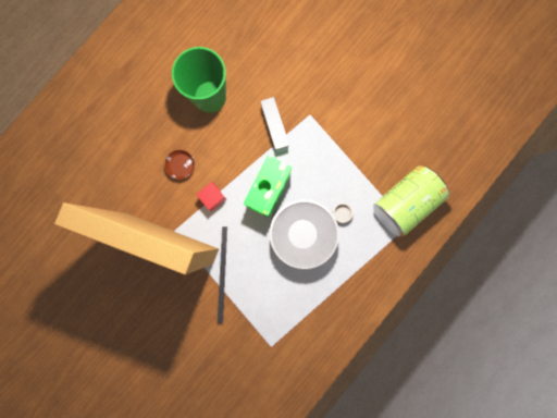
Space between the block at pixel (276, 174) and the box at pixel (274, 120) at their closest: 21 mm
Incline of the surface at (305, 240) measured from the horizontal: 0 deg
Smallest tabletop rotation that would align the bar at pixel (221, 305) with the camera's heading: 3 deg
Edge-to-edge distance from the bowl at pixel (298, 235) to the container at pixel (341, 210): 19 mm
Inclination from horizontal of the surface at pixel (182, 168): 0 deg
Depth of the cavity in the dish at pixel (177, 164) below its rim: 14 mm
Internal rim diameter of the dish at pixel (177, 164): 52 mm
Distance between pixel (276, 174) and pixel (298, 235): 127 mm
